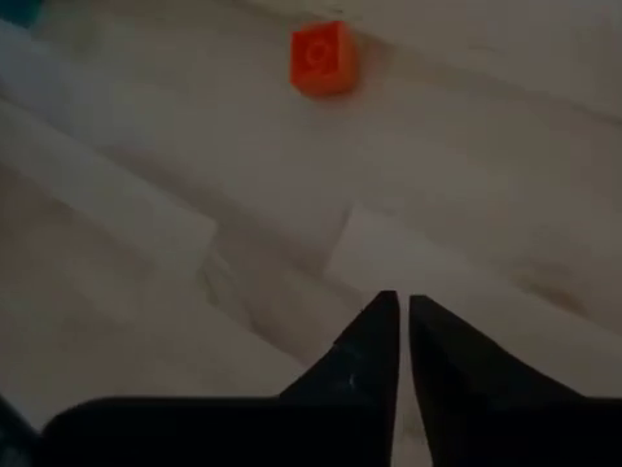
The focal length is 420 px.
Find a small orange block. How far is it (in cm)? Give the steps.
Location: (324, 52)
Edge pixels: (292, 58), (357, 58)
Size in the image = 357 - 292 = 65 px
True size ≈ 3.7 cm
Depth = focal length · true size / size in the image = 420 · 3.7 / 65 = 23.9 cm
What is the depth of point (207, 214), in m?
0.271
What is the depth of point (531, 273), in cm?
20.3
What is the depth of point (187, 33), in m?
0.294
